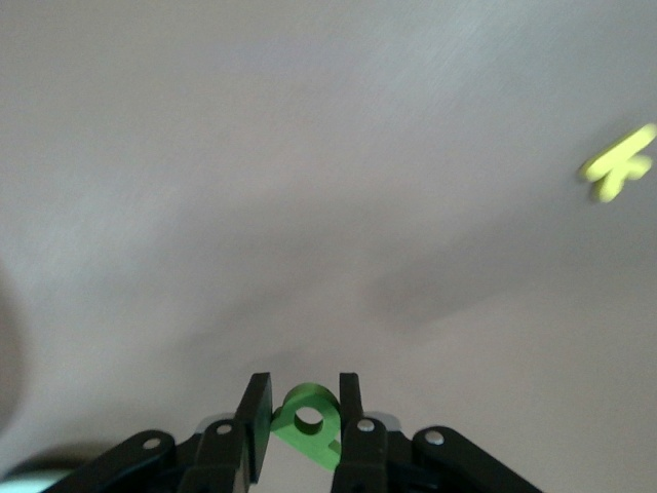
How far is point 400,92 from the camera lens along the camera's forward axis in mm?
201

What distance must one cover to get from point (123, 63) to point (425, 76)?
15.5 cm

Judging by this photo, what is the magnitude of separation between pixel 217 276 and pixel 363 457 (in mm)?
153

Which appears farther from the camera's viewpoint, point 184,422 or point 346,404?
point 184,422

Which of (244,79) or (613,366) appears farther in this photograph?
(613,366)

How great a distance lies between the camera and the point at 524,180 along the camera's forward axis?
20.9cm

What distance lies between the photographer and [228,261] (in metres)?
0.226

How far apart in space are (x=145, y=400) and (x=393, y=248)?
183mm

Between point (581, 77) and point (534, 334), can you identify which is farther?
point (534, 334)

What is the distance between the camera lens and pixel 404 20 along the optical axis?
193 millimetres

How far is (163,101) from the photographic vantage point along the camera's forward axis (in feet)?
0.677

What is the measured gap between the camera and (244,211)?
219 millimetres

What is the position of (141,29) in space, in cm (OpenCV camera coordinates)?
(-9.6, -11.1, 19.9)

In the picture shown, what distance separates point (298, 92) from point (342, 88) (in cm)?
2.3

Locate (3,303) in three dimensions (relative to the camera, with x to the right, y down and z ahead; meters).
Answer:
(-0.198, 0.033, 0.238)

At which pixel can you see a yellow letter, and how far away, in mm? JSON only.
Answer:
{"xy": [616, 164], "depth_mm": 197}

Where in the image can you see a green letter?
(306, 416)

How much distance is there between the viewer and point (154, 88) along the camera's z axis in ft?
0.673

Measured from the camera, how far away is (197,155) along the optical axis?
0.697 feet
